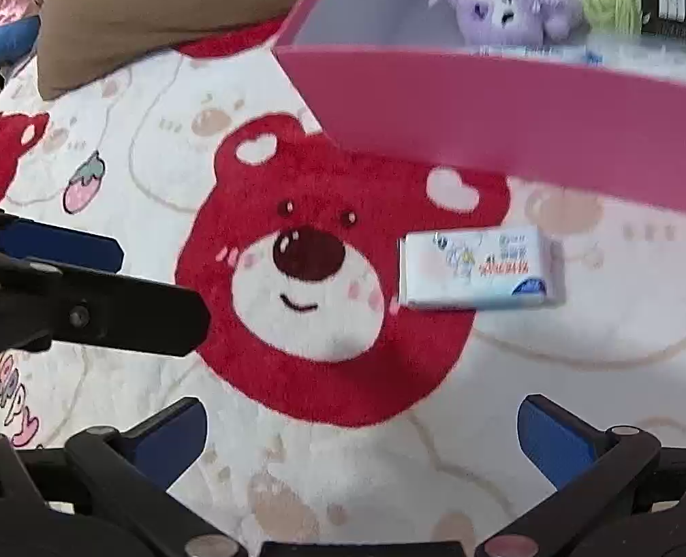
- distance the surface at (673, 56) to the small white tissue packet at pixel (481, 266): 21 centimetres.
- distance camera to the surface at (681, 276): 24 centimetres.
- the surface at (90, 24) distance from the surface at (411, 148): 47 centimetres.
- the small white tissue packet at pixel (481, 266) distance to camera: 27 centimetres.
